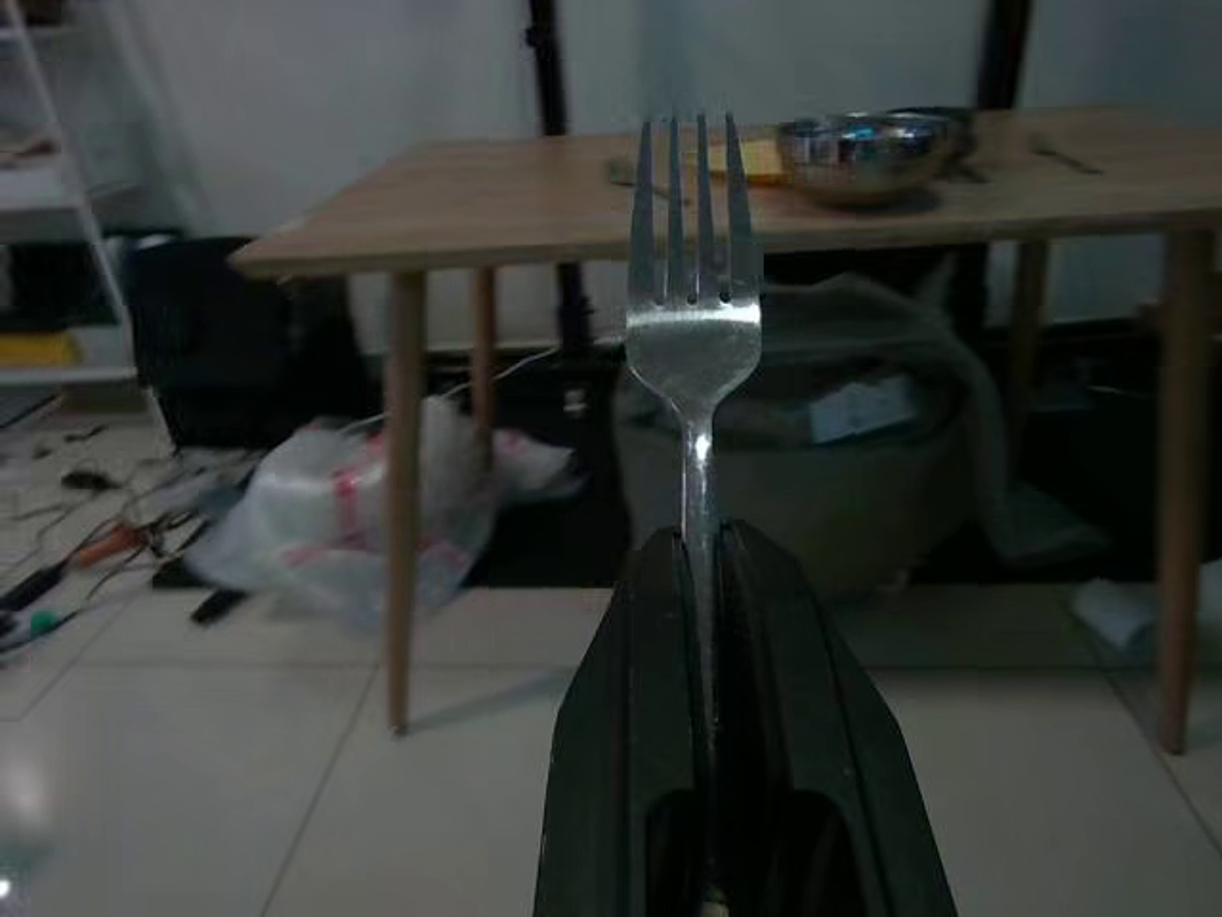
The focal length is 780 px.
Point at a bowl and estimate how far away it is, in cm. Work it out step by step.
Pixel: (850, 161)
Opposite edges: (781, 159), (948, 159)
Span in pixels = 948 - 781 = 167 px
Physical span: about 14.2 cm
Distance from the camera = focal length * physical span / span in pixels = 780 * 14.2 / 167 = 66.3 cm
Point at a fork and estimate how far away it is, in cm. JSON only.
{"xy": [694, 329], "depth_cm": 12.8}
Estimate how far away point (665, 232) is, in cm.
14.0
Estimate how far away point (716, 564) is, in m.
0.098
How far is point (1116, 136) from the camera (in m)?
0.873
